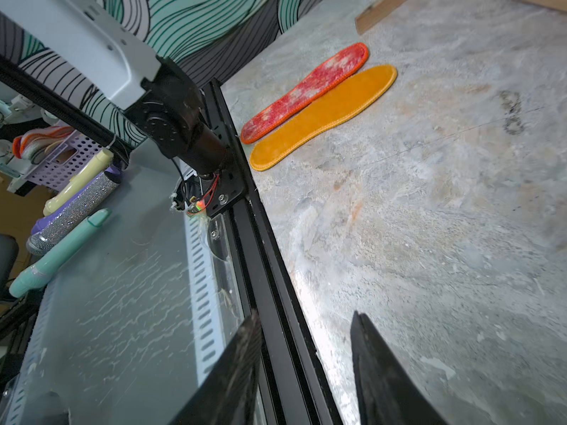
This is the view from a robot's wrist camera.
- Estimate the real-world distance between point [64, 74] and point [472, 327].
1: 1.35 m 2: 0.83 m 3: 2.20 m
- 2
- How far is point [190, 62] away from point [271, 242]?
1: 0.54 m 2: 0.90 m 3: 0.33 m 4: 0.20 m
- 1
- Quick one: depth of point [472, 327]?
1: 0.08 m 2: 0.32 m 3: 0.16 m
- 3
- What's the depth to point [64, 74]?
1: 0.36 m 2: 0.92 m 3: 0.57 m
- 3
